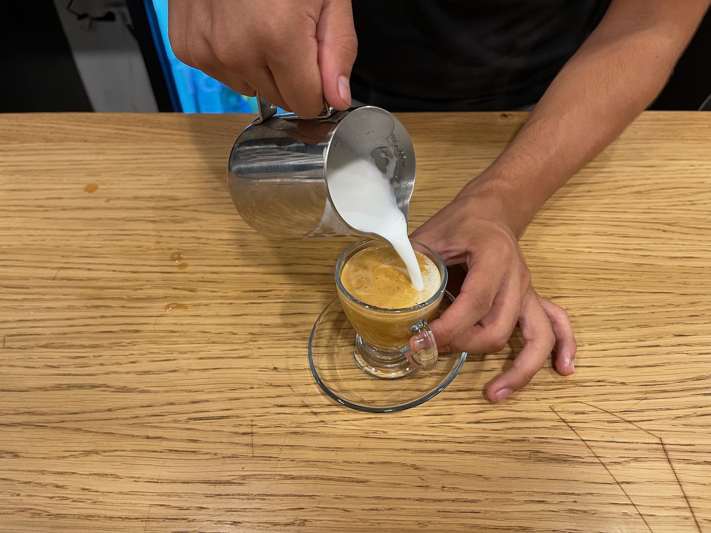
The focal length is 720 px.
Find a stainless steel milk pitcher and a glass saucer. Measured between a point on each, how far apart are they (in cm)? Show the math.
Stainless steel milk pitcher: at (303, 167), depth ~ 40.9 cm
Glass saucer: at (364, 383), depth ~ 46.8 cm
Gap in the image plane ~ 13.7 cm
Depth gap = 46.8 - 40.9 = 5.9 cm
Total distance = sqrt(gap in the image plane**2 + depth gap**2) = sqrt(13.7**2 + 5.9**2) = 14.9 cm
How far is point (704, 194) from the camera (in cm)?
58.3
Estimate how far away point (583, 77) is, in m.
0.592
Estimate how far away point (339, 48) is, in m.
0.393
